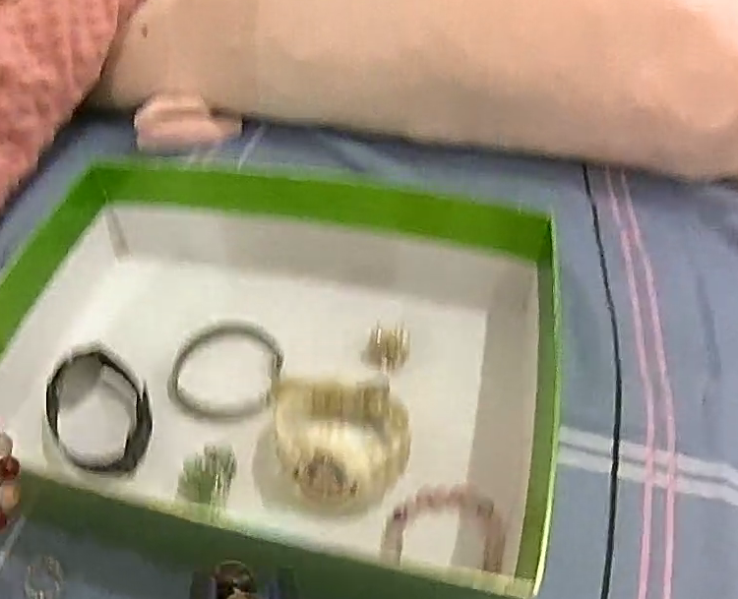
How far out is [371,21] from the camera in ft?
1.390

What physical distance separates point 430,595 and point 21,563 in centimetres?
19.8

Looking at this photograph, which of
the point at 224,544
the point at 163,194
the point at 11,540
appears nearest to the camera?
the point at 224,544

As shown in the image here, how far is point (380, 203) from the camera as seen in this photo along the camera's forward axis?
0.333 metres

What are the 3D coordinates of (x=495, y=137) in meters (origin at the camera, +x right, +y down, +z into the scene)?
(0.102, -0.130, 0.462)

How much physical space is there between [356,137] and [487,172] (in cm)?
10.8

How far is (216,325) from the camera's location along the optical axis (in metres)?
0.340

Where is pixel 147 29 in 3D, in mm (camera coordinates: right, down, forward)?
(-177, -247, 473)

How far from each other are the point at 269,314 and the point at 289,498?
0.120 metres

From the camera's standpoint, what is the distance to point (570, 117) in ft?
1.407

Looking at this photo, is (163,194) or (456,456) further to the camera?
(163,194)

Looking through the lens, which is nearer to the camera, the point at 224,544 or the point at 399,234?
the point at 224,544

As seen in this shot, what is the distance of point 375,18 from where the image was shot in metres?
0.423

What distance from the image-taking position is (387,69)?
431 mm

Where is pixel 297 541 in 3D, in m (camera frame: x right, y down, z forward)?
(-0.022, 0.080, 0.188)

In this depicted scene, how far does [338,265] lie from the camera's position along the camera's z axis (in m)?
0.366

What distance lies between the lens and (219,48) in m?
0.459

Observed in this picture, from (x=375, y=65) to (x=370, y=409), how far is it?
0.882 feet

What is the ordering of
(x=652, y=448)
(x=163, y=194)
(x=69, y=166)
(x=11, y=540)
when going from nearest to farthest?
(x=11, y=540) < (x=652, y=448) < (x=163, y=194) < (x=69, y=166)

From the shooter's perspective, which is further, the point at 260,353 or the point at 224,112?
the point at 224,112

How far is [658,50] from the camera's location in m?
0.391

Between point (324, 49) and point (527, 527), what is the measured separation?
0.365 meters

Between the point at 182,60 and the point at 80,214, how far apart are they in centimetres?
20.0
